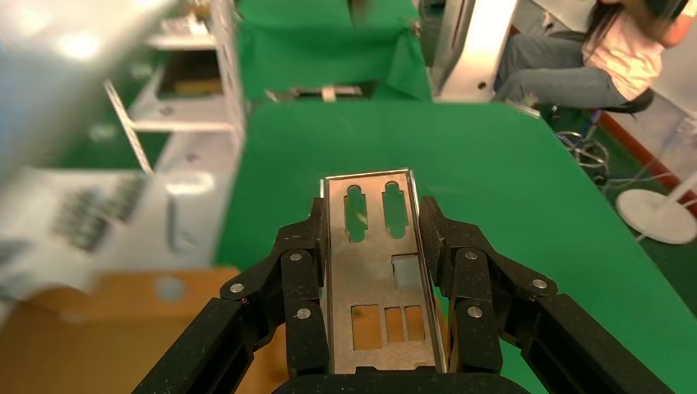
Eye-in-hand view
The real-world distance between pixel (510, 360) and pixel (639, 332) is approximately 15.8 cm.
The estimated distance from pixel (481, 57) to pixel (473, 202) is 152.4 cm.
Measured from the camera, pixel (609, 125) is 207.0 cm away.
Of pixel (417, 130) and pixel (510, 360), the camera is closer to pixel (510, 360).
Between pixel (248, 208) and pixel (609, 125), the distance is 233.7 cm.
